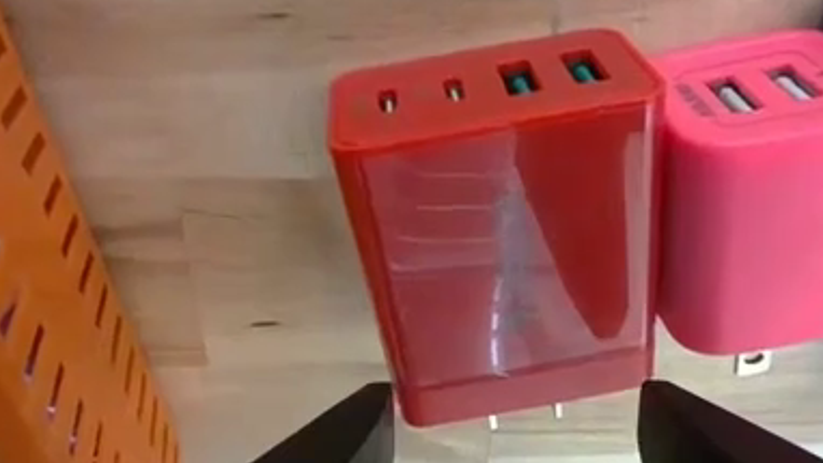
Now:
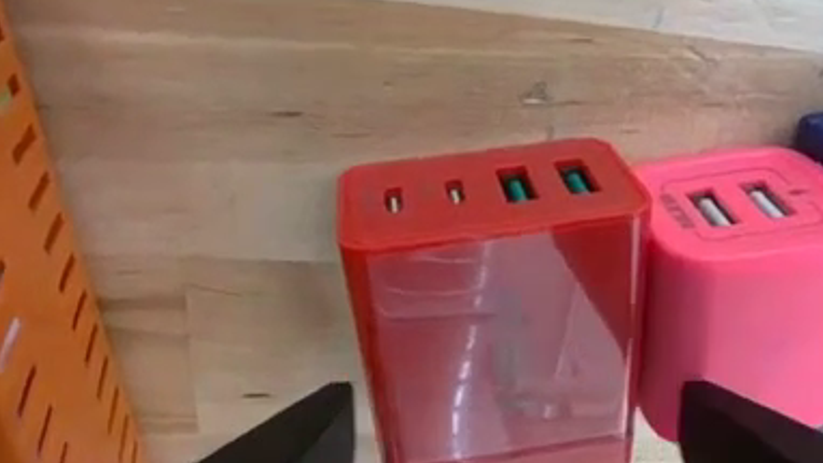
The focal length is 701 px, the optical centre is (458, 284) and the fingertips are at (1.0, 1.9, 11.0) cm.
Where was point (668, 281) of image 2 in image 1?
[685, 172]
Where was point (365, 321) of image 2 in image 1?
[365, 232]
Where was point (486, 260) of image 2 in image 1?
[490, 159]
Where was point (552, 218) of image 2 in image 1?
[558, 110]
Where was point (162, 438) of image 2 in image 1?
[172, 370]
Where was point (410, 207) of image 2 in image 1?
[406, 109]
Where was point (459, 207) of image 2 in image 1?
[459, 105]
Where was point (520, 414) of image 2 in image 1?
[533, 327]
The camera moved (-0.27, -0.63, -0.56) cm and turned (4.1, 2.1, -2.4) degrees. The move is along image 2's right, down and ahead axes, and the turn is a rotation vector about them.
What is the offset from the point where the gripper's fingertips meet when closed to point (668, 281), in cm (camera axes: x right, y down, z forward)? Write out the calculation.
In image 1: (685, 172)
Lens distortion: small
With the camera's turn undone = (685, 172) rotated by (-4.1, -2.1, 2.4) degrees = (659, 233)
Parallax in y = 233 - 281 = -48 px
Pixels from centre = 233 - 284 = -51 px
Depth = (focal length * move down - pixels from centre * move ahead) / parallax = (701 * (-0.63) - (-51) * (-0.56)) / (-48) = (-441.63 - 28.56) / (-48) = -470.19 / (-48) = 9.8 cm
Right of the camera = (x - centre x) * depth / focal length = (668 - 458) * 9.8 / 701 = 2.9 cm
Down from the camera = (y - centre y) * depth / focal length = (281 - 284) * 9.8 / 701 = 0.0 cm
From the fingertips = (right, down, depth) - fingertips = (2.9, 0.0, 9.8) - (1.0, 1.9, 11.0) = (1.9, -1.9, -1.2) cm
Between the fingers? no
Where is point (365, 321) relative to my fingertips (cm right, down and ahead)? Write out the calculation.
In image 1: (365, 232)
Lens distortion: small
With the camera's turn undone = (365, 232) rotated by (-4.1, -2.1, 2.4) degrees = (340, 278)
Parallax in y = 278 - 321 = -43 px
Pixels from centre = 278 - 284 = -6 px
Depth = (focal length * move down - pixels from centre * move ahead) / parallax = (701 * (-0.63) - (-6) * (-0.56)) / (-43) = (-441.63 - 3.36) / (-43) = -444.99 / (-43) = 10.3 cm
Right of the camera = (x - centre x) * depth / focal length = (365 - 458) * 10.3 / 701 = -1.4 cm
Down from the camera = (y - centre y) * depth / focal length = (321 - 284) * 10.3 / 701 = 0.5 cm
From the fingertips = (right, down, depth) - fingertips = (-1.4, 0.5, 10.3) - (1.0, 1.9, 11.0) = (-2.4, -1.4, -0.7) cm
Between the fingers? maybe
